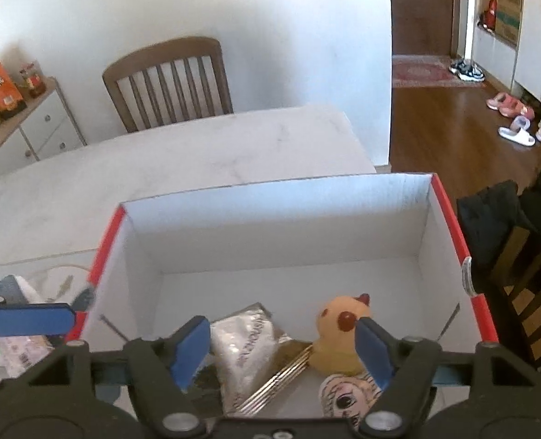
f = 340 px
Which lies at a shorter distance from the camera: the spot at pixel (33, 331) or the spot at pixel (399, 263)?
the spot at pixel (33, 331)
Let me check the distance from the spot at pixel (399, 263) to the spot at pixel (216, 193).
18.8 centimeters
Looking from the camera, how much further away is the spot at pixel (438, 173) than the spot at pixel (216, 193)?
124.8 centimeters
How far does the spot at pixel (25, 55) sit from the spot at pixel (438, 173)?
193.7 centimeters
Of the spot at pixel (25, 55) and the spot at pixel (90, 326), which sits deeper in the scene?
the spot at pixel (25, 55)
